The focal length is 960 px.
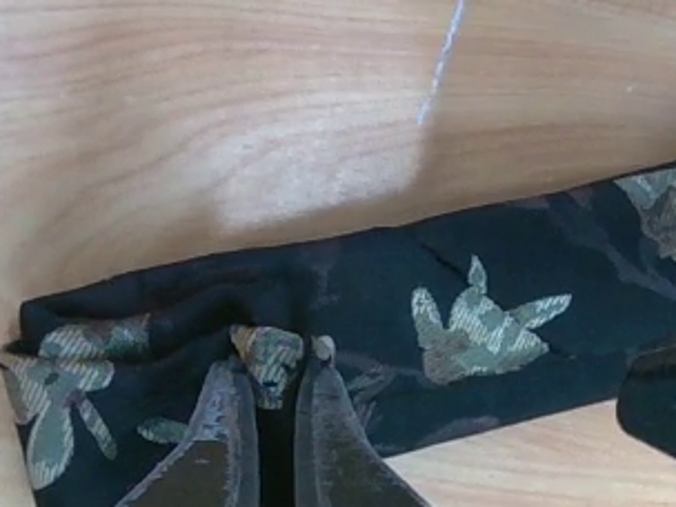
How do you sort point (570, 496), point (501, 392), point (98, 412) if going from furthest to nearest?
point (570, 496)
point (501, 392)
point (98, 412)

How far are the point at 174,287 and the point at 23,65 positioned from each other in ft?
0.14

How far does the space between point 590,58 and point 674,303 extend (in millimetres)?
48

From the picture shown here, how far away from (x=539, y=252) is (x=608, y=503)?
0.07 metres

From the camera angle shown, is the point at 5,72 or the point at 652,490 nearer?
the point at 5,72

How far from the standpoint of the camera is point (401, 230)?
0.17 m

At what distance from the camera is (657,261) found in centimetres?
17.7

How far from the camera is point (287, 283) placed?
0.17 m

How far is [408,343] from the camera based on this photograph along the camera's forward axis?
0.556 ft

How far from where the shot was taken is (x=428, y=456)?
0.19 meters

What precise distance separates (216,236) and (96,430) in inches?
1.52

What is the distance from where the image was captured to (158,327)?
0.16 m

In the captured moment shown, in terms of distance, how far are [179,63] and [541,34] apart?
0.07 metres

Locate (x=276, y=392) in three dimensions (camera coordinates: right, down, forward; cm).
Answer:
(-0.9, 2.1, 14.4)

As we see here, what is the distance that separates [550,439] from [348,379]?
0.05m

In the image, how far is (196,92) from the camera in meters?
0.16

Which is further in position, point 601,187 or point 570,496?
point 570,496

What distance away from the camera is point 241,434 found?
11.3cm

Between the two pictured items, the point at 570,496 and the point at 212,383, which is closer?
the point at 212,383

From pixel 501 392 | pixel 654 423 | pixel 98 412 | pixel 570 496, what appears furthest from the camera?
pixel 570 496

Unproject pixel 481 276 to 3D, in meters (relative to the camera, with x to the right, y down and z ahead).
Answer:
(0.025, 0.004, 0.171)

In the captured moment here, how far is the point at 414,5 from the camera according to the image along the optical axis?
0.17m

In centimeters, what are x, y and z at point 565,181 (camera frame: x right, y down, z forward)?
(4.3, -1.4, 18.4)
